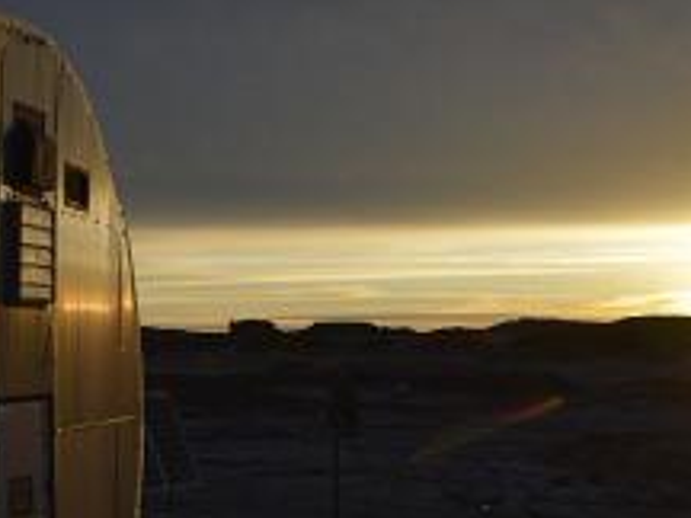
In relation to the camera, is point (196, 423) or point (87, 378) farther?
point (196, 423)

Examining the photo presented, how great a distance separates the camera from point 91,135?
1423 centimetres

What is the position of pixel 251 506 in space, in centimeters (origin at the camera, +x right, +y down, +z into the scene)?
(-198, 520, 3244)

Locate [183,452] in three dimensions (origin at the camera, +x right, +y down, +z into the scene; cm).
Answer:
(-294, 353, 2826)

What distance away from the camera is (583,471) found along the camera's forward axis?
1703 inches

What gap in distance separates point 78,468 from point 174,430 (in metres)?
15.7

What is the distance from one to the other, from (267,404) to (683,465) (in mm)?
32271

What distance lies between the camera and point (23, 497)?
12.0 meters

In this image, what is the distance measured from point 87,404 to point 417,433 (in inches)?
1787

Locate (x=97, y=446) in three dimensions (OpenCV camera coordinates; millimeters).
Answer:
(-2252, 1703, 14108)

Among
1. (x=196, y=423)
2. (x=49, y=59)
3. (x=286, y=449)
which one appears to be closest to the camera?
(x=49, y=59)

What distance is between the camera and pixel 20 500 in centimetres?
1195

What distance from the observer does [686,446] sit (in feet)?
170

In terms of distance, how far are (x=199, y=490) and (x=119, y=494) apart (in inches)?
817

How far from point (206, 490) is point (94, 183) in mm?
22277

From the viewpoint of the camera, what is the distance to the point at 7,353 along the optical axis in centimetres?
1174

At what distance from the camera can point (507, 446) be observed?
5246 centimetres

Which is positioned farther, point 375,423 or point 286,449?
point 375,423

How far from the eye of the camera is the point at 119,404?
48.9 ft

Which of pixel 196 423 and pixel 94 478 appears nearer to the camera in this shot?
pixel 94 478

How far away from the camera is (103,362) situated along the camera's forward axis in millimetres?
14406

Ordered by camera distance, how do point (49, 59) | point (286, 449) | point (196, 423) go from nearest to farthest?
point (49, 59)
point (286, 449)
point (196, 423)

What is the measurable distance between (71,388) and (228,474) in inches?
1083
